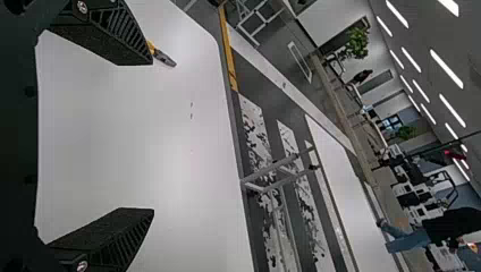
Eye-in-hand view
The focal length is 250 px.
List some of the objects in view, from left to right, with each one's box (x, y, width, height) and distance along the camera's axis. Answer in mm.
1. white table: [36, 0, 217, 272]; 466 mm
2. white table: [306, 116, 92, 156]; 1158 mm
3. green potted plant: [338, 27, 31, 34]; 7599 mm
4. green potted plant: [396, 126, 21, 15]; 10177 mm

